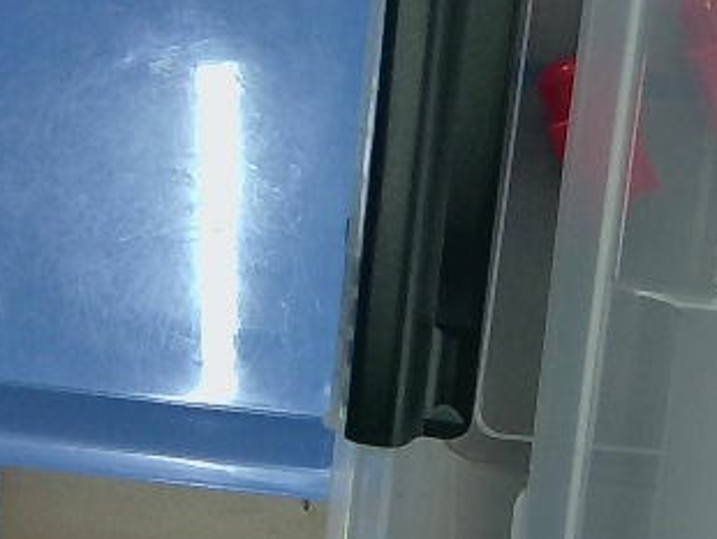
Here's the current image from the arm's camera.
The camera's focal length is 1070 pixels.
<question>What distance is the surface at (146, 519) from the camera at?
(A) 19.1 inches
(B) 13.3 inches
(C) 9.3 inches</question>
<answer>A</answer>
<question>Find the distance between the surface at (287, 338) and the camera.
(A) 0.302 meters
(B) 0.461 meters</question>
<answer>B</answer>
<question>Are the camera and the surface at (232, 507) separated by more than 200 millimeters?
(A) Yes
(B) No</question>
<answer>A</answer>
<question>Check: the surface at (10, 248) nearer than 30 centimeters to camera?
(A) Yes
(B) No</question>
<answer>B</answer>
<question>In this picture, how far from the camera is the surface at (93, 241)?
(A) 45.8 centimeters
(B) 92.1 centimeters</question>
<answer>A</answer>
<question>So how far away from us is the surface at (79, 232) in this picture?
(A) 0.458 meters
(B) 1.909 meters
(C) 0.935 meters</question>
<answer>A</answer>
